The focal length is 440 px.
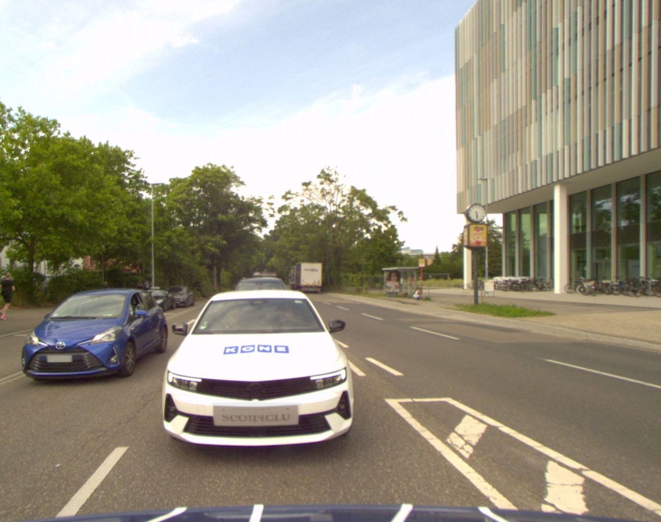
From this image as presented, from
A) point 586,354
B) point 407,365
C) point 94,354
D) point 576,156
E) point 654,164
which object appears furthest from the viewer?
point 576,156

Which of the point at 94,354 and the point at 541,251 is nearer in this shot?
the point at 94,354

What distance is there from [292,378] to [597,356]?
9191 millimetres

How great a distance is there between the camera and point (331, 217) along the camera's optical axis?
2326 inches

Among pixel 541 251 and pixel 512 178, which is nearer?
pixel 512 178

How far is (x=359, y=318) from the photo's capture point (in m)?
19.5

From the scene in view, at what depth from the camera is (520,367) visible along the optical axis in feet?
29.3

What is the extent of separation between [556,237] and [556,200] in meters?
2.65

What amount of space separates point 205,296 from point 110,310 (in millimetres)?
33676

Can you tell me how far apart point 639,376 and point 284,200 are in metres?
51.1

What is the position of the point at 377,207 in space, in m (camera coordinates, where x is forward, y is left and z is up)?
(58.57, -5.27, 6.78)

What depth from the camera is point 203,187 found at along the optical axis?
48183 millimetres

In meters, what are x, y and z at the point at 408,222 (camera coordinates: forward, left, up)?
(56.51, -8.74, 4.60)

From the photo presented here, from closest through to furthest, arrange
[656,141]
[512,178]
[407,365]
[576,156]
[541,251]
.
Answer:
[407,365] → [656,141] → [576,156] → [512,178] → [541,251]

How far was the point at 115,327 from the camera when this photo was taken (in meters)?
6.91

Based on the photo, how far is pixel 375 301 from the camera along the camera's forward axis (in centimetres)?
3512

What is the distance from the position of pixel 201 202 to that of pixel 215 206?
1.95 metres

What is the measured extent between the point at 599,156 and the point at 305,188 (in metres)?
34.4

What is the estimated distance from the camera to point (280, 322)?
226 inches

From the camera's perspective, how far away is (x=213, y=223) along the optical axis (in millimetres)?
48849

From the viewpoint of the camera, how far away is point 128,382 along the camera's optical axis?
676cm

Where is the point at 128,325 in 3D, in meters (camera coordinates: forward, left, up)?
(7.24, 3.61, -1.13)

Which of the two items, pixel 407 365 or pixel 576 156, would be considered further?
pixel 576 156
